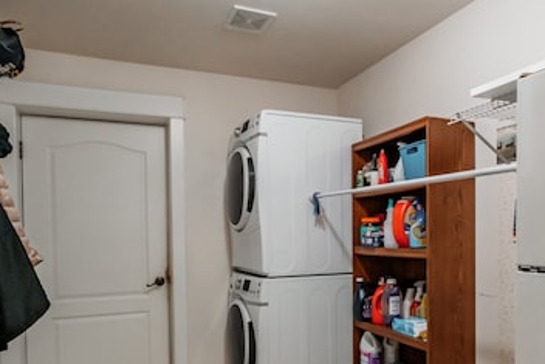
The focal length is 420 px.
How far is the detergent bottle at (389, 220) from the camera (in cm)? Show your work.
Edges: (389, 199), (393, 248)
Actual span ≈ 28.1 cm
Span in pixels = √((393 - 389)² + (248 - 199)²) = 49 px
Distance = focal length × actual span / span in pixels = 420 × 28.1 / 49 = 240.9 cm
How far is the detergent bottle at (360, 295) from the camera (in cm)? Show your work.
Edges: (360, 276), (360, 320)
Actual span ≈ 27.3 cm
Span in pixels = 320 - 276 = 44 px
Distance = focal length × actual span / span in pixels = 420 × 27.3 / 44 = 260.6 cm
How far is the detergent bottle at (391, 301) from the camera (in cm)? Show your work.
Edges: (392, 277), (390, 324)
Actual span ≈ 27.0 cm
Span in pixels = √((392 - 390)² + (324 - 277)²) = 47 px
Distance = focal length × actual span / span in pixels = 420 × 27.0 / 47 = 241.3 cm
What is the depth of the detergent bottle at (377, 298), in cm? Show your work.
Edges: (381, 277), (379, 324)
Actual span ≈ 27.8 cm
Span in pixels = √((381 - 379)² + (324 - 277)²) = 47 px
Distance = focal length × actual span / span in pixels = 420 × 27.8 / 47 = 248.4 cm
